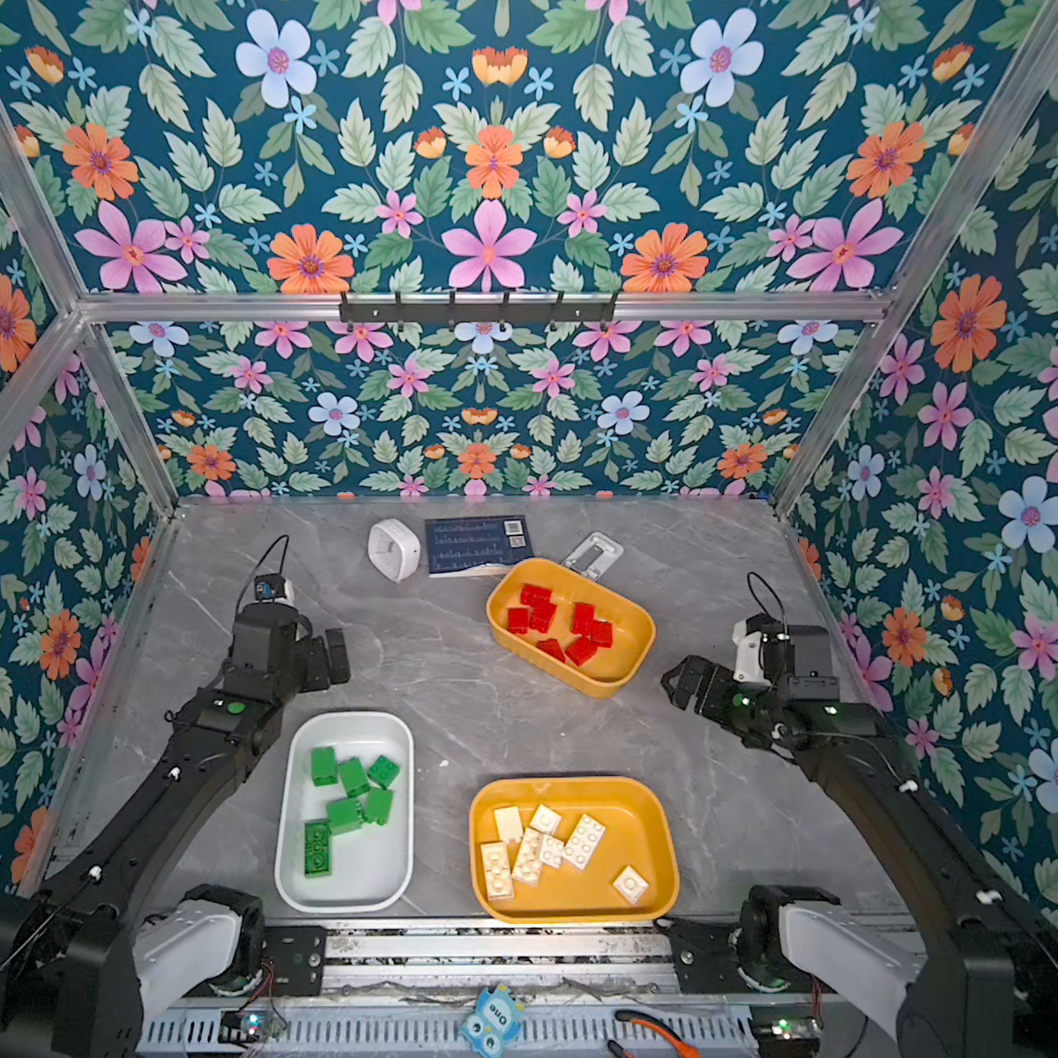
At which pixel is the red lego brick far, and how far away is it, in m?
(538, 599), 1.052 m
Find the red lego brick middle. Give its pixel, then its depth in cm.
(583, 614), 103.5 cm
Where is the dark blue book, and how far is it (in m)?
(455, 547), 1.139 m
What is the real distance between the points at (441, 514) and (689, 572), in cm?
45.2
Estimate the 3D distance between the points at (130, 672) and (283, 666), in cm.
48.3
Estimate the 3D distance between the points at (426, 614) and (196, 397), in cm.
53.2
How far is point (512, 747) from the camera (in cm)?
92.0
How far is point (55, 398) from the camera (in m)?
0.933
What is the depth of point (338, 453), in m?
1.181
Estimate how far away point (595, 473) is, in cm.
121.3
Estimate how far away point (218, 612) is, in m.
1.071
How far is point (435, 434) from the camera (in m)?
1.153
